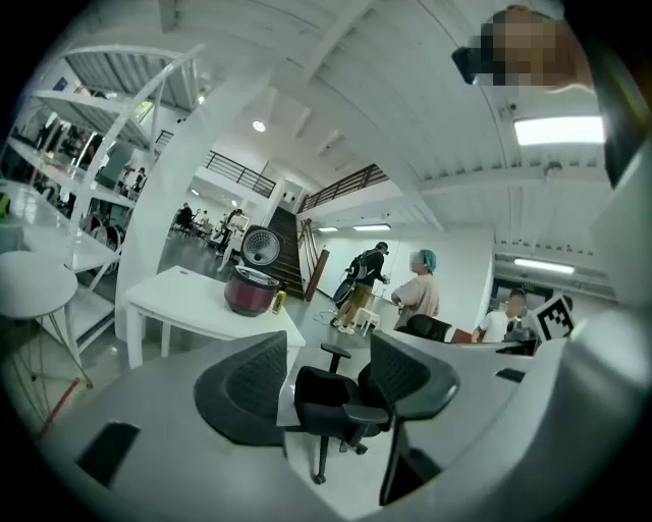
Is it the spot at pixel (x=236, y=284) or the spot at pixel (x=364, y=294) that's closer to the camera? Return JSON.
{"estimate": "spot at pixel (x=236, y=284)"}
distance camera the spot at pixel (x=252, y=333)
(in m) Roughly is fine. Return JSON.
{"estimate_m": 0.6}
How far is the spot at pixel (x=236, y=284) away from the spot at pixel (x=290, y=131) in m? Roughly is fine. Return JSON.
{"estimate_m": 7.0}
